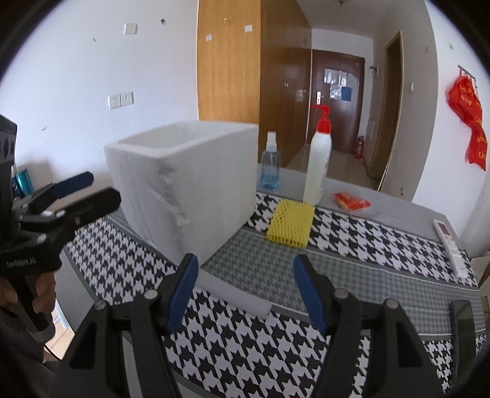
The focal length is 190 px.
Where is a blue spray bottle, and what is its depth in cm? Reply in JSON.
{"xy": [271, 165], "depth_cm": 39.8}
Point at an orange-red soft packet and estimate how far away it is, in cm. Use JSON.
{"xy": [350, 200], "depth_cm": 34.7}
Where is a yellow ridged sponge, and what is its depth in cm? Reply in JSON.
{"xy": [291, 223], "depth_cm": 30.5}
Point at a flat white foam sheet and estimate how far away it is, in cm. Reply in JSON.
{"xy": [235, 294], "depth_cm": 20.8}
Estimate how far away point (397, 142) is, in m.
1.312
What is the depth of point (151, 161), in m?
0.150
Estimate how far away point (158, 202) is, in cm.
17.8
